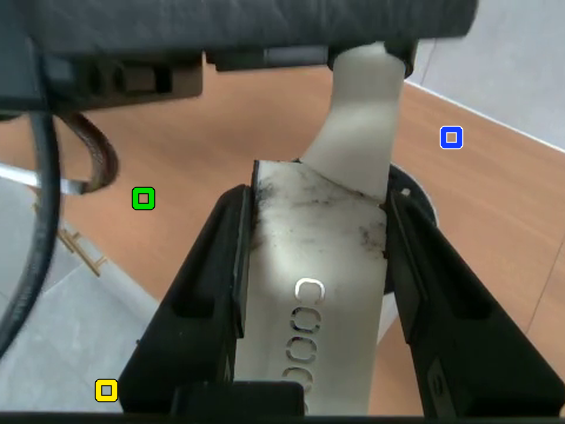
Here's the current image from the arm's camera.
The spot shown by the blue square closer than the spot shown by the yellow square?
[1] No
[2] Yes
[2] Yes
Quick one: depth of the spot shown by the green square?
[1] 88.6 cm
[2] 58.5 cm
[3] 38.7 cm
[2] 58.5 cm
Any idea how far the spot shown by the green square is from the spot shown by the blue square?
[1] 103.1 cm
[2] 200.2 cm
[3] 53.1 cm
[3] 53.1 cm
